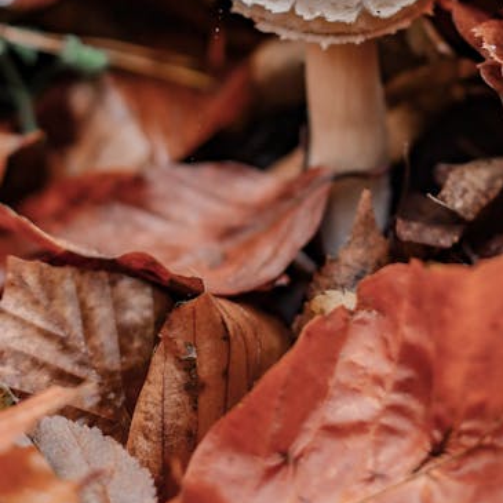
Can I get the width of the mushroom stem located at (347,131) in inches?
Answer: 0.5 in
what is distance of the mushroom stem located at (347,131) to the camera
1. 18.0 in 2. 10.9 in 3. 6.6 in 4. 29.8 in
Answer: 2.
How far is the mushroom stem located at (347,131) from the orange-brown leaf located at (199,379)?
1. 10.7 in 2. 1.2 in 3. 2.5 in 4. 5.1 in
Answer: 3.
